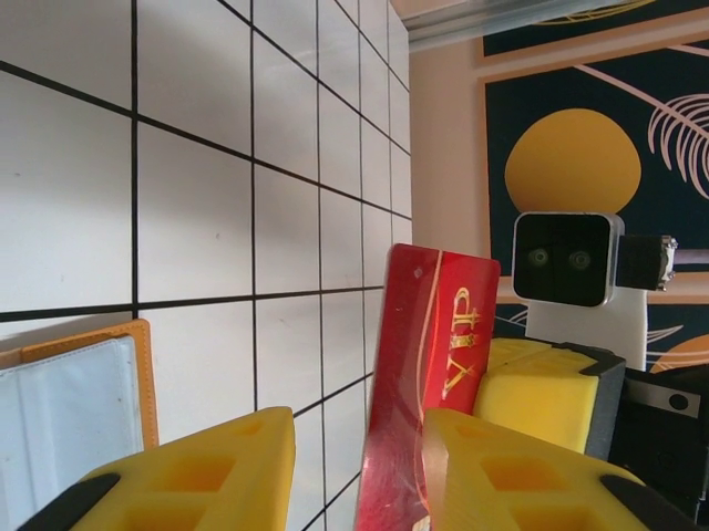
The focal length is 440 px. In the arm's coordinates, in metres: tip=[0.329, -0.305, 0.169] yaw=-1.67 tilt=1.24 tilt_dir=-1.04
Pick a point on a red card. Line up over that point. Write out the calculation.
Red card: pixel (427, 354)
Where the gripper would land: (359, 427)
Gap right in the picture ~ 0.014 m
Gap up in the picture ~ 0.015 m
Picture right, in the arm's axes = (cos(yaw), sin(yaw)) = (cos(-1.67), sin(-1.67)) = (-0.099, -0.995)
Picture up, in the arm's axes = (-sin(yaw), cos(yaw)) = (0.995, -0.099)
Move = gap right * picture right + gap up * picture up = 0.014 * (-0.099, -0.995) + 0.015 * (0.995, -0.099) = (0.014, -0.015) m
New position = tip + move = (0.329, -0.305) + (0.014, -0.015) = (0.343, -0.320) m
Length of the move = sqrt(0.014**2 + (-0.015)**2) = 0.021 m
Lined up before moving (within 0.02 m)? 0.021 >= 0.02, so no
